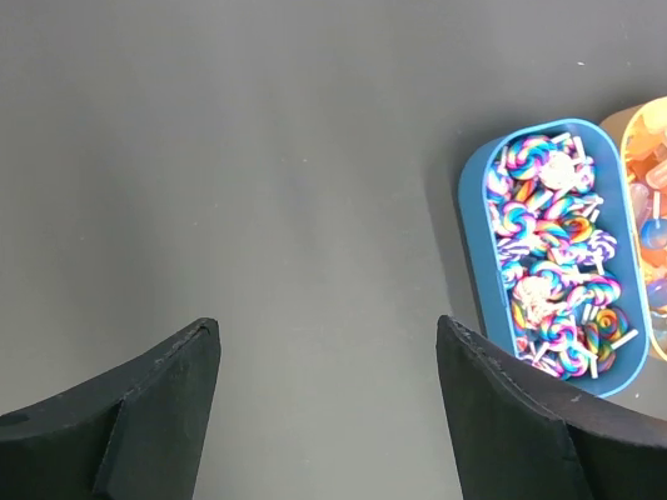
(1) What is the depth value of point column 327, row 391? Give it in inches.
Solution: About 13.2 inches.
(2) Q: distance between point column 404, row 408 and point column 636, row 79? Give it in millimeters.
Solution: I'd say 302 millimeters.
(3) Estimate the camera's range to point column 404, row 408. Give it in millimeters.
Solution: Roughly 349 millimeters.
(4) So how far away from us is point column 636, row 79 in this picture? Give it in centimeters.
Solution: Its depth is about 37.5 centimeters.
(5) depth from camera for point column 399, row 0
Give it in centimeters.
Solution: That's 33.3 centimeters.
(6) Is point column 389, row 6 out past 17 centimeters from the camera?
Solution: yes
